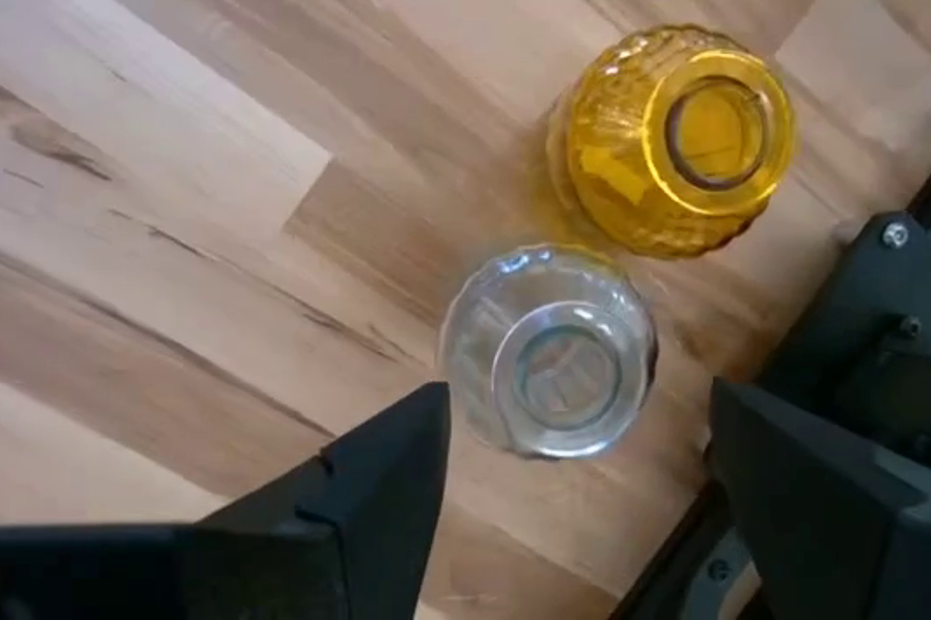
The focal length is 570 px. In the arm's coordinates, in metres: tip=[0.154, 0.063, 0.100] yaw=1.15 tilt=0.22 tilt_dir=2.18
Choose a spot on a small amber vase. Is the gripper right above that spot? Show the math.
Small amber vase: pixel (670, 122)
Going straight down, the gripper lands at: (565, 374)
Gap right in the image ~ 0.025 m
Gap up in the image ~ 0.057 m
Image right, in the arm's axes = (cos(yaw), sin(yaw)) = (cos(1.15), sin(1.15)) = (0.408, 0.913)
Image up, in the arm's axes = (-sin(yaw), cos(yaw)) = (-0.913, 0.408)
Move = gap right * image right + gap up * image up = 0.025 * (0.408, 0.913) + 0.057 * (-0.913, 0.408) = (-0.042, 0.046) m
Target = tip + move = (0.154, 0.063) + (-0.042, 0.046) = (0.112, 0.109) m
Length of the move = sqrt((-0.042)**2 + 0.046**2) = 0.062 m
Lined up (within 0.02 m)? 0.062 >= 0.02, so no
